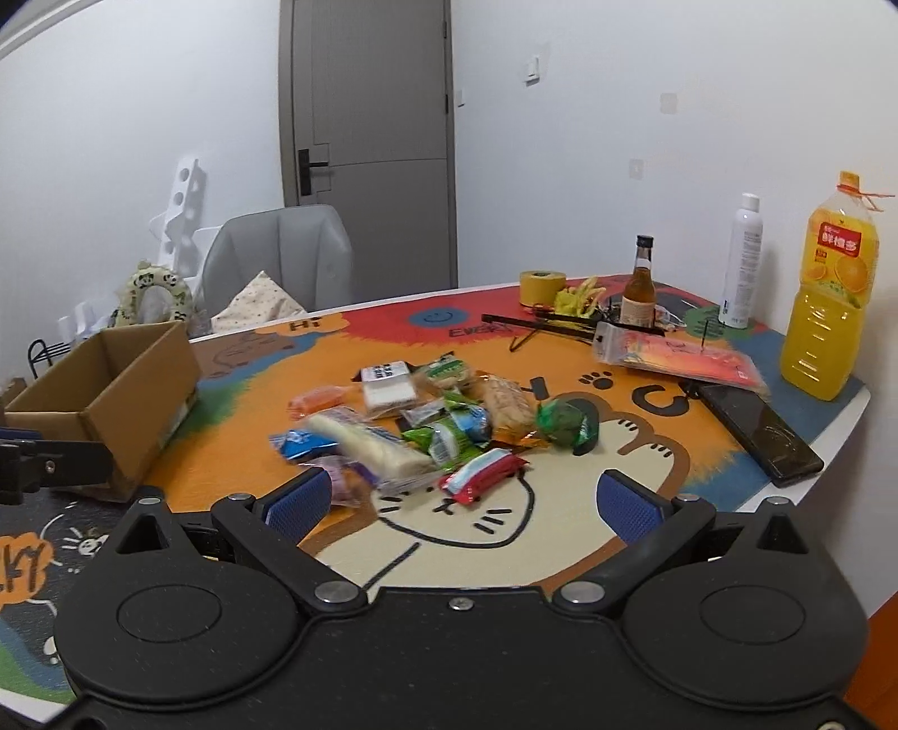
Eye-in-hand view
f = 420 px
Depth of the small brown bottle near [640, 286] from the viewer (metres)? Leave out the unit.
0.567
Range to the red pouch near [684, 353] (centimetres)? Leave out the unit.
48.3
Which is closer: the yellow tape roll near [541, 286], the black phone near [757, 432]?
black phone
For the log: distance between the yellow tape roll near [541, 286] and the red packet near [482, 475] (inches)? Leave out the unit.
17.4
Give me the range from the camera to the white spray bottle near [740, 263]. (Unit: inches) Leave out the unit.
22.7
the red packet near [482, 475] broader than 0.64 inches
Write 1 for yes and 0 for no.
1
